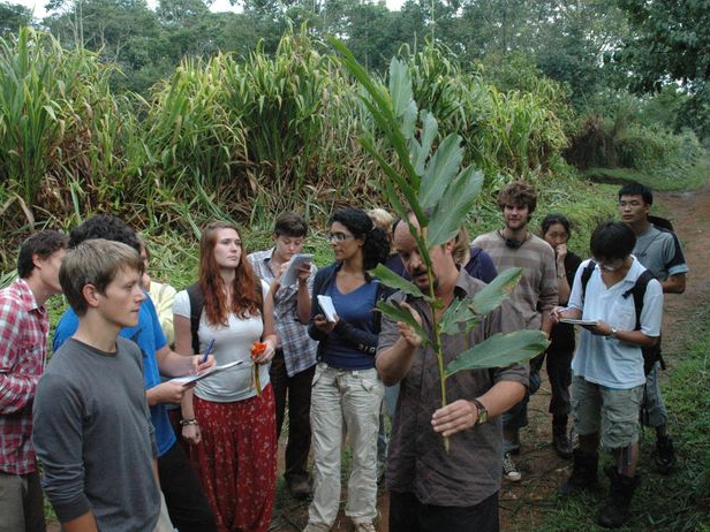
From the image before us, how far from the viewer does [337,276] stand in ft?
12.1

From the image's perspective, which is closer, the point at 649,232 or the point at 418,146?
the point at 418,146

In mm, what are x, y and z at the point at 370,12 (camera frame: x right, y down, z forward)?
(708, -11553, 30012)

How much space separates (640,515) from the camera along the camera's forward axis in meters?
3.56

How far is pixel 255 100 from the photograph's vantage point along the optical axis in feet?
21.7

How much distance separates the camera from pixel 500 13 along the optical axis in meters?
26.1

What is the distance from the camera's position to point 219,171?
264 inches

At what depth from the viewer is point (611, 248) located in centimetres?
341

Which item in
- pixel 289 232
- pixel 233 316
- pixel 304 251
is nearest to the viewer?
pixel 233 316

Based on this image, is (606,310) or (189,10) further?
(189,10)

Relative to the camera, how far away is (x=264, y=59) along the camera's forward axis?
6834mm

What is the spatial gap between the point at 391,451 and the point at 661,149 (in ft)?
78.2

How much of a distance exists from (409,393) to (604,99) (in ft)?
64.8

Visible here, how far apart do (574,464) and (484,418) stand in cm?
222

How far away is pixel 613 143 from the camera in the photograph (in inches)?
810

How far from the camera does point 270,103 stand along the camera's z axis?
260 inches

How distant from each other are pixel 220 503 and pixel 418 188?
232 centimetres

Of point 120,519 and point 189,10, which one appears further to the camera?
point 189,10

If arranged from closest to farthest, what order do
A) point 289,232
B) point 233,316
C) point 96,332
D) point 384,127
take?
point 384,127, point 96,332, point 233,316, point 289,232

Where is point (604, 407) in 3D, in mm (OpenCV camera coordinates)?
(1345, 761, 3550)

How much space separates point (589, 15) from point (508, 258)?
21.1m

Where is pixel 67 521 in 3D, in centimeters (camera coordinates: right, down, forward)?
(-87, 77, 199)

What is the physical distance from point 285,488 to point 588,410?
74.9 inches
